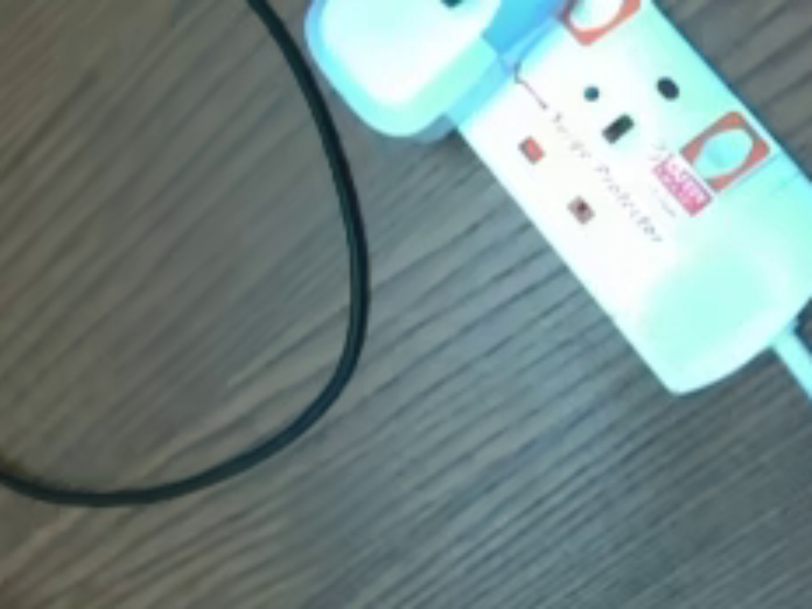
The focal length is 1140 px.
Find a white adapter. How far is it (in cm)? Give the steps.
Position in the image: (554, 68)
Edge pixels: (576, 269), (751, 113)
Apparent size = √((751 − 576)² + (269 − 113)²) = 234 px
Actual size ≈ 6.4 cm
Distance from the camera = focal length × actual size / apparent size = 1140 × 6.4 / 234 = 31.2 cm
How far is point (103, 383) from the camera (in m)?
0.401
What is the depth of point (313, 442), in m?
0.375
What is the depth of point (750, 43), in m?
0.329
